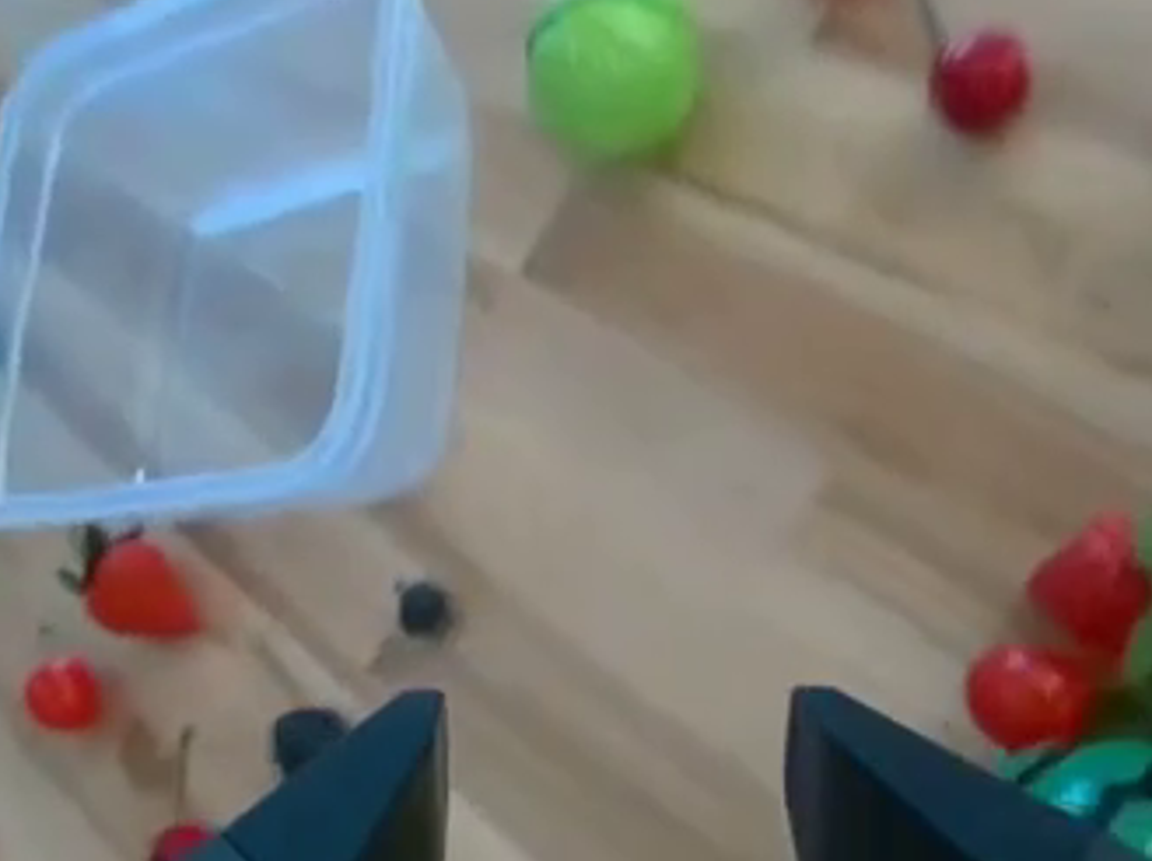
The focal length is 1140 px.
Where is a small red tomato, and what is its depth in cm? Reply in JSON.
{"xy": [1027, 680], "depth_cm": 23.4}
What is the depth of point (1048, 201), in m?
0.269
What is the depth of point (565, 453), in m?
0.320
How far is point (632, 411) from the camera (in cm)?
31.3
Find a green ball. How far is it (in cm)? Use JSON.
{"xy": [614, 47], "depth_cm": 29.9}
